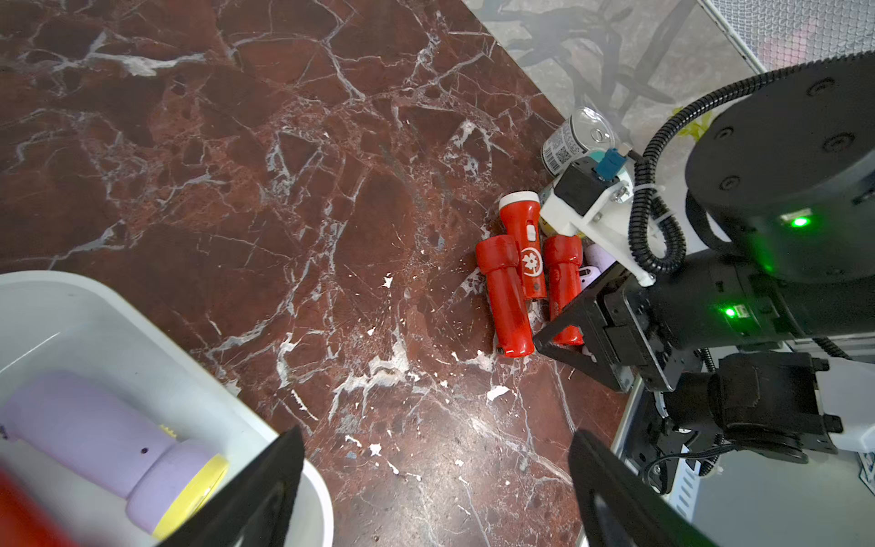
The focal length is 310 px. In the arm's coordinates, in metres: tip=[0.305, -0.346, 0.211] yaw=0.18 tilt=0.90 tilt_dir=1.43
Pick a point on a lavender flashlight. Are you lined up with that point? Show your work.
Lavender flashlight: pixel (104, 436)
Where the gripper would land, going straight down: (352, 414)
Offset right in the image ≈ -0.149 m
Offset up in the image ≈ -0.007 m
Image right, in the arm's axes = (cos(yaw), sin(yaw)) = (cos(0.18), sin(0.18)) = (0.984, 0.179)
Image up, in the arm's axes = (-sin(yaw), cos(yaw)) = (-0.179, 0.984)
Move = offset right × image right + offset up × image up = -0.149 × (0.984, 0.179) + (-0.007) × (-0.179, 0.984) = (-0.145, -0.034) m
Goal = tip + move = (0.305, -0.346) + (-0.145, -0.034) = (0.160, -0.380) m
Distance to move = √((-0.145)² + (-0.034)²) = 0.149 m
Lined up (within 0.02 m)? 0.149 ≥ 0.02, so no
